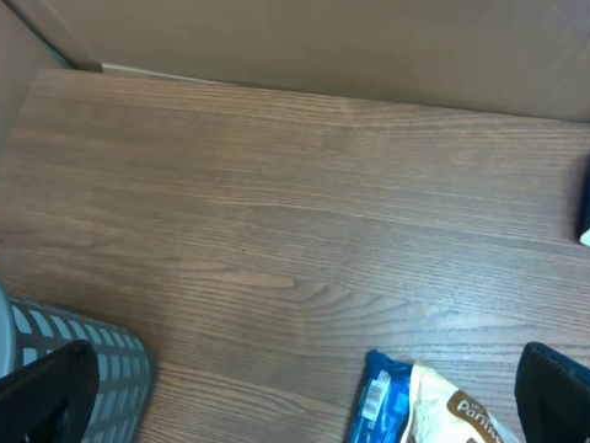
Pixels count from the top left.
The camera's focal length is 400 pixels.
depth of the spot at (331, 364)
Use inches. 17.4 in.
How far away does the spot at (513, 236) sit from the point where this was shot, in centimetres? 45.7 cm.
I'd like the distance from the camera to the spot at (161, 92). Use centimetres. 59.3 cm.
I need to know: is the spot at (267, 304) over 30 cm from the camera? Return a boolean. True
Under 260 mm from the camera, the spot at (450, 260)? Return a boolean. False
